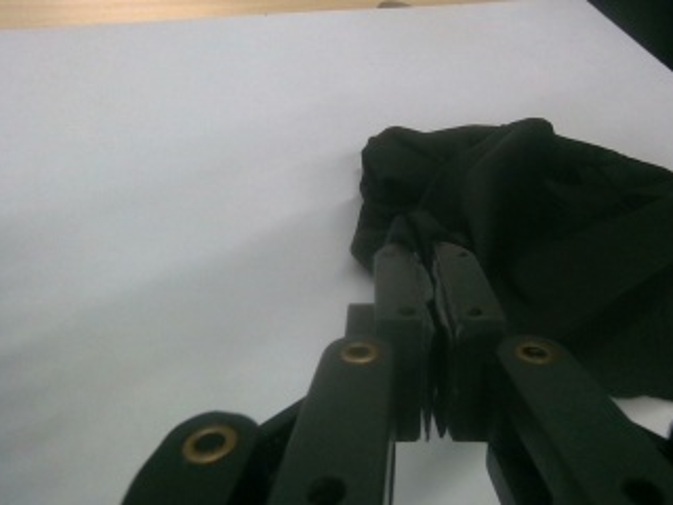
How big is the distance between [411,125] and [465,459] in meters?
0.212

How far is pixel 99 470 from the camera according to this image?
163 millimetres

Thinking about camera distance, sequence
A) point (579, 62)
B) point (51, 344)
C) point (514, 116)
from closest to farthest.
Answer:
point (51, 344), point (514, 116), point (579, 62)

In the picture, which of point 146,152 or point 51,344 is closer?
point 51,344

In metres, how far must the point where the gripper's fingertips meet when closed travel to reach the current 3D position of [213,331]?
0.116

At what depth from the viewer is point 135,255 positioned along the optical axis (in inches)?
8.36

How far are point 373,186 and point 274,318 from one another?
89 millimetres

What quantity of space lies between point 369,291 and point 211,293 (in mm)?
74

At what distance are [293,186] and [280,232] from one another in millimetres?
33

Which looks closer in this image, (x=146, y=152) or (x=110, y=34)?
(x=146, y=152)

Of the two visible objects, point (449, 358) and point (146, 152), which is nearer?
point (449, 358)

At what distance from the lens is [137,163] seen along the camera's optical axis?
0.242 meters

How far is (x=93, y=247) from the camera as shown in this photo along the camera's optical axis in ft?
0.690

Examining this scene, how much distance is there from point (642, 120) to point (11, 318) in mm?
470

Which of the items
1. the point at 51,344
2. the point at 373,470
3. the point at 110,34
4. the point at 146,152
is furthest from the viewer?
the point at 110,34

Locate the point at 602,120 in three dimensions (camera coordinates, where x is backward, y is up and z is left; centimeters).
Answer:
(-36.9, 11.2, -22.7)

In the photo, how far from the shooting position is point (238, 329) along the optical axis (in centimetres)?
20.2

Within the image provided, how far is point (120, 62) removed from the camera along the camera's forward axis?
283 mm

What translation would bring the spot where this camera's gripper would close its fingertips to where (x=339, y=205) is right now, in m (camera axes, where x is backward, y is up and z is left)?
(-0.142, 0.034, 0.017)

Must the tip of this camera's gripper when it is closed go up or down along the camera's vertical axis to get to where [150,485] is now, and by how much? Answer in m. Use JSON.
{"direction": "down", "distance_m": 0.019}

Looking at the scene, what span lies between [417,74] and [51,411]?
1.009 ft

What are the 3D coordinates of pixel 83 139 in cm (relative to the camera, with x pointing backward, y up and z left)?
(-24.3, 5.7, 12.8)

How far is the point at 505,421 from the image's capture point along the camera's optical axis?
0.070 metres

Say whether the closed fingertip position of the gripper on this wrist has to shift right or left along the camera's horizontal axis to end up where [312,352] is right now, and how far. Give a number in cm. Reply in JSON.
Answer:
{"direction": "left", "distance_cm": 3.0}

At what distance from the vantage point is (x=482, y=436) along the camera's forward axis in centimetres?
7.8

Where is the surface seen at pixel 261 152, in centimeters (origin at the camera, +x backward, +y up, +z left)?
(-26.5, 5.7, 4.2)

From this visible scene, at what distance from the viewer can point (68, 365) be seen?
0.181 meters
